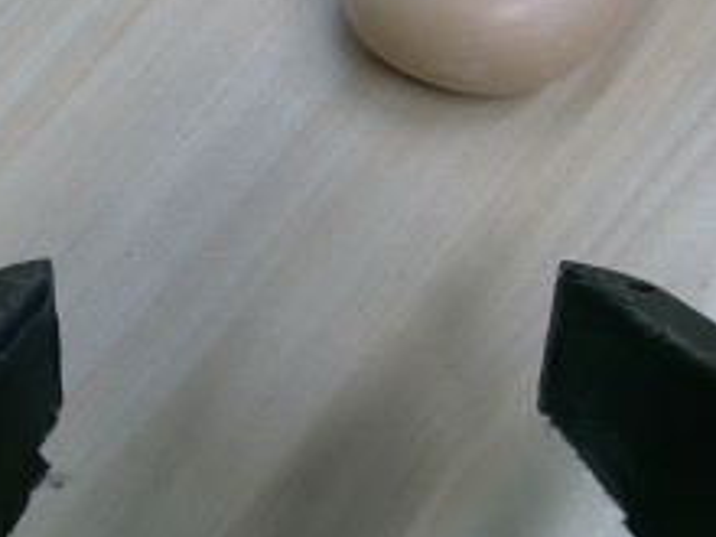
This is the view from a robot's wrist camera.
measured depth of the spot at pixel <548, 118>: 14.6 cm
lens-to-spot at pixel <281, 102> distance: 14.4 cm
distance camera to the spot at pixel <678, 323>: 8.4 cm
